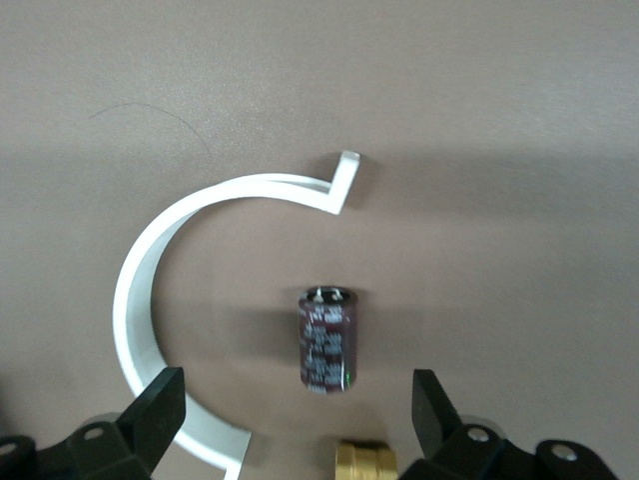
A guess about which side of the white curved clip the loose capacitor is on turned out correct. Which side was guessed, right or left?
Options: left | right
right
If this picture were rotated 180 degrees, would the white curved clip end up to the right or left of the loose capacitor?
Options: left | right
right
